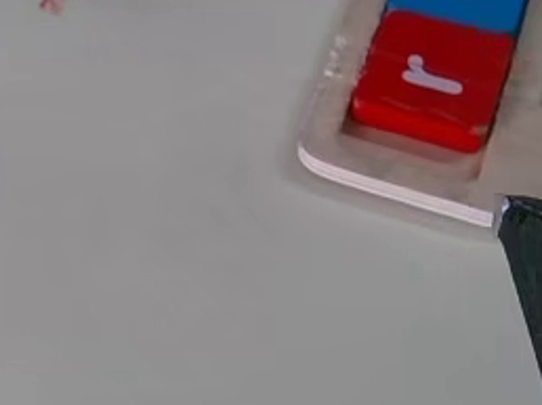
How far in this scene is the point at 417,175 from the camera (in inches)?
7.64

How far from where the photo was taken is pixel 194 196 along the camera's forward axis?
19.2 cm

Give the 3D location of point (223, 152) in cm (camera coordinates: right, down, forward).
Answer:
(-1.1, -1.2, 19.8)

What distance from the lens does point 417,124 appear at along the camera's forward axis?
19.8 cm

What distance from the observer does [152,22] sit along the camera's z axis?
21.6 centimetres

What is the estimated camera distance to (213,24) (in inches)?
8.49

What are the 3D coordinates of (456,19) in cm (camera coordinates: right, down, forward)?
(4.4, -4.5, 21.0)

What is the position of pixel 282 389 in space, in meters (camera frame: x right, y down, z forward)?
(0.002, 0.038, 0.174)

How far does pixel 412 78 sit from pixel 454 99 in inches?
0.42

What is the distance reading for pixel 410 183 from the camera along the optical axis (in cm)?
19.3

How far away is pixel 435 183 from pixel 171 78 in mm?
68

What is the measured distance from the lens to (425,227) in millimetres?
192

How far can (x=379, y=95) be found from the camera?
0.199m

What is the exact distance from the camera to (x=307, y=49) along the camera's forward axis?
21.3 centimetres
